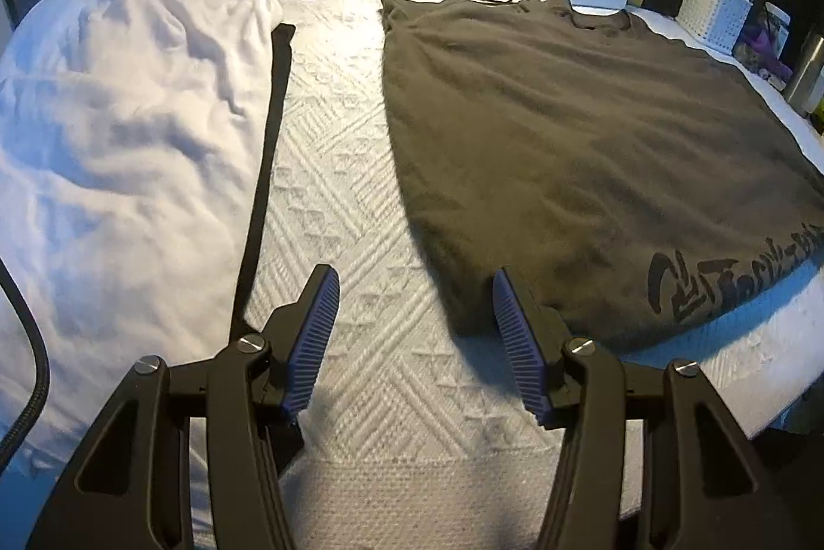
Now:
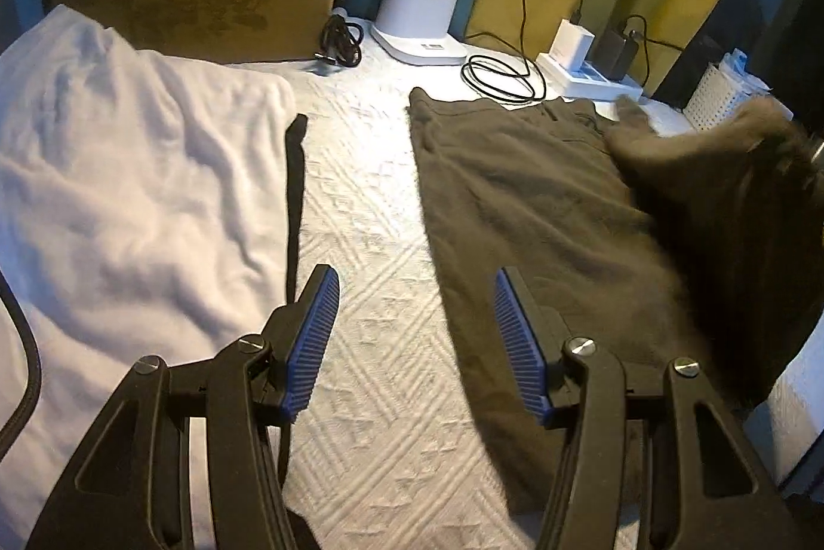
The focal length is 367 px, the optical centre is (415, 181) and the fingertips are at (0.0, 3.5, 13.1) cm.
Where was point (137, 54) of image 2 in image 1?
out of view
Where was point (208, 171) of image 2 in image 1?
[206, 61]
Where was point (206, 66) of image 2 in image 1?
out of view
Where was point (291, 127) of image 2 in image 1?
[278, 28]
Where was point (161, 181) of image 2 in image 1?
[166, 73]
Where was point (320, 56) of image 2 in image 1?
out of view
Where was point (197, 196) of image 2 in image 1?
[197, 76]
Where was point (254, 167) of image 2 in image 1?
[244, 51]
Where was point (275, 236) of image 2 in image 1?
[261, 92]
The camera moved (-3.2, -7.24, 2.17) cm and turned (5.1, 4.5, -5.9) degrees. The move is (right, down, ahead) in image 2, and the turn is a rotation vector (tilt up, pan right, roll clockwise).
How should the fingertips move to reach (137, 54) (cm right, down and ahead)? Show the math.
Same point in image 1: out of view, so can't triangulate
Depth by eye ≈ 18.3 cm
Right of the camera ≈ -18.7 cm
Down from the camera ≈ -8.5 cm
From the fingertips = (right, down, depth) - fingertips = (-18.7, -8.5, 18.3) - (0.0, 3.5, 13.1) = (-18.7, -12.0, 5.2) cm
Would the fingertips close on that exact spot? no
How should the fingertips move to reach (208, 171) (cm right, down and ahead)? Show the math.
Same point in image 1: (206, 61)
Lens distortion: too large to triangulate
Depth by eye ≈ 18.3 cm
Right of the camera ≈ -11.7 cm
Down from the camera ≈ -0.6 cm
From the fingertips = (right, down, depth) - fingertips = (-11.7, -0.6, 18.3) - (0.0, 3.5, 13.1) = (-11.7, -4.1, 5.2) cm
Would the fingertips close on that exact spot? no
